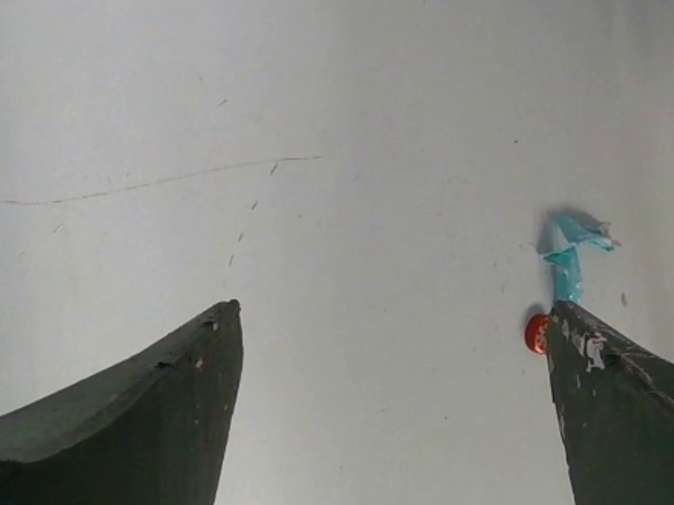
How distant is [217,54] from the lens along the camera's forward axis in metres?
0.29

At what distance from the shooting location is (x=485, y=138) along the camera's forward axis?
15.14 inches

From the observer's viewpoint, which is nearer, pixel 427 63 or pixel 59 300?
pixel 59 300

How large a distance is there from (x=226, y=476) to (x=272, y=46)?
197 mm

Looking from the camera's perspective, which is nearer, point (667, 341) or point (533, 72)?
point (533, 72)

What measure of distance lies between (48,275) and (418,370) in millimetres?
201

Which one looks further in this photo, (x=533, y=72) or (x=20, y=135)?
(x=533, y=72)

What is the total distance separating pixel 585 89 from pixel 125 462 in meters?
0.42

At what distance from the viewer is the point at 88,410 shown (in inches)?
3.53

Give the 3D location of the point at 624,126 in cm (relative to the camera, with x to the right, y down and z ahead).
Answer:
(21.2, -9.3, 46.6)

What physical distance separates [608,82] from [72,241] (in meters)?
0.37

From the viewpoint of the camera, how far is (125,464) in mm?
90

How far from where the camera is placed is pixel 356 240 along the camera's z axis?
339 mm

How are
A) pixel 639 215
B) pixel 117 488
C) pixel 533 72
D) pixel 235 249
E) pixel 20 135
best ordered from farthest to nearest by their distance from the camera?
pixel 639 215 → pixel 533 72 → pixel 235 249 → pixel 20 135 → pixel 117 488

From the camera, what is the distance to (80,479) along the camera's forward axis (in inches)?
3.05

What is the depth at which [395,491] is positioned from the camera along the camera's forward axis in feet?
1.22

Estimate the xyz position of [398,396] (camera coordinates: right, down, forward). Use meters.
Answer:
(0.035, 0.080, 0.366)

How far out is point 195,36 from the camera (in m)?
0.28

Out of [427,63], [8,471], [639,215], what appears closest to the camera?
[8,471]

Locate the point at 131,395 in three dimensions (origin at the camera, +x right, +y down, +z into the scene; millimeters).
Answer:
(-28, 20, 94)

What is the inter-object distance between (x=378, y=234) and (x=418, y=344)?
0.07 metres

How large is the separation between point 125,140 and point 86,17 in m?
0.05

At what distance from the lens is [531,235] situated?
1.373 ft
